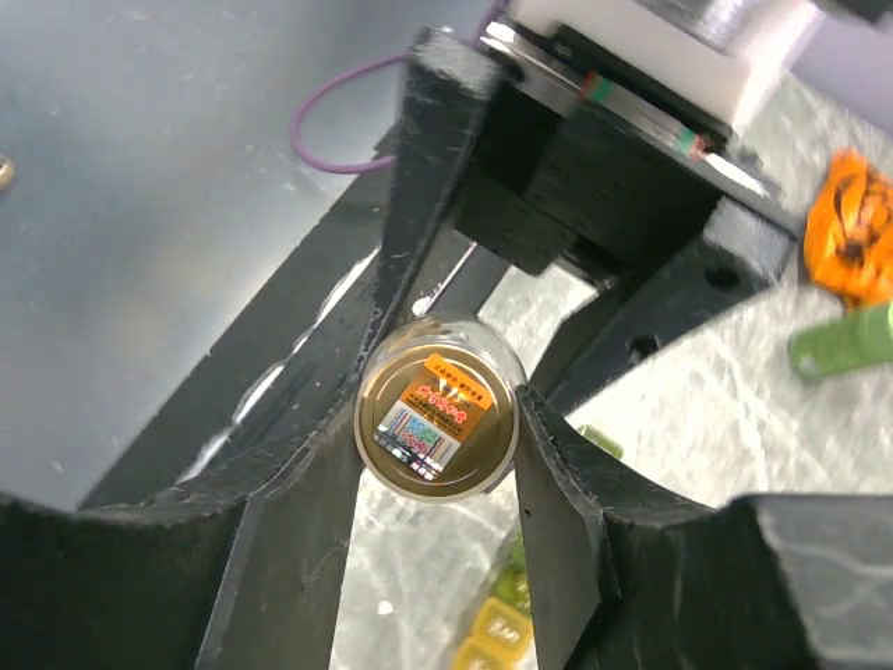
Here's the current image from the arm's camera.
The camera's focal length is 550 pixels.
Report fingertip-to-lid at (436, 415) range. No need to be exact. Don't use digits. Nineteen millimetres.
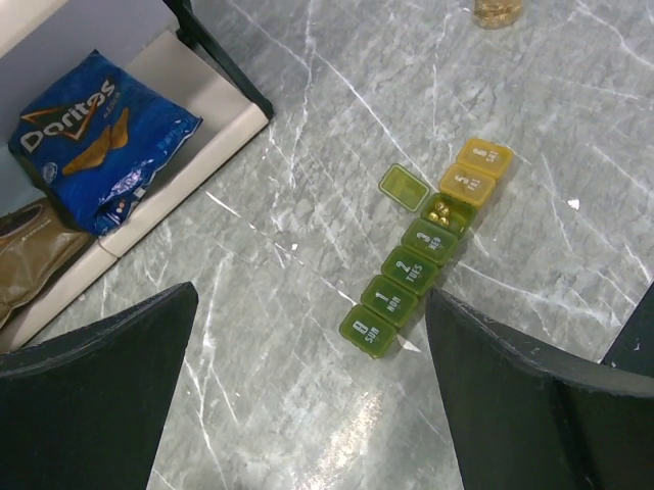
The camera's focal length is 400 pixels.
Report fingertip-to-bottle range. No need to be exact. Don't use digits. Four hundred twenty-nine millimetres.
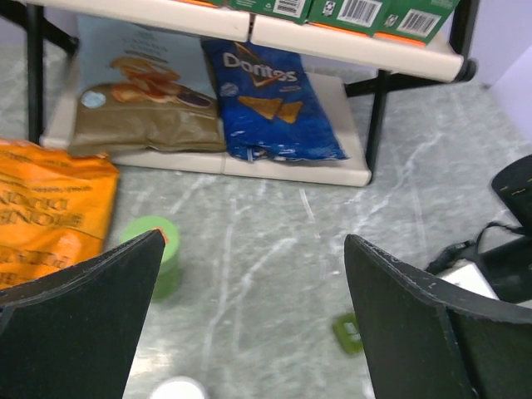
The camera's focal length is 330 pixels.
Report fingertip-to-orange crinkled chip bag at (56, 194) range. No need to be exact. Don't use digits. Three hundred thirty-seven millimetres.
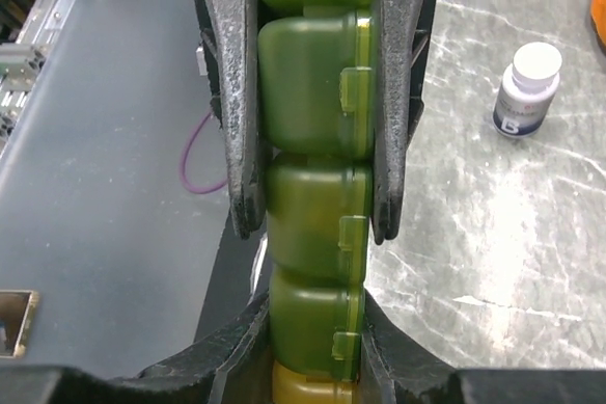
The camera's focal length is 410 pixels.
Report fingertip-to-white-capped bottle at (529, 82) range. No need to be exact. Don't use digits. Three hundred twenty-five millimetres.
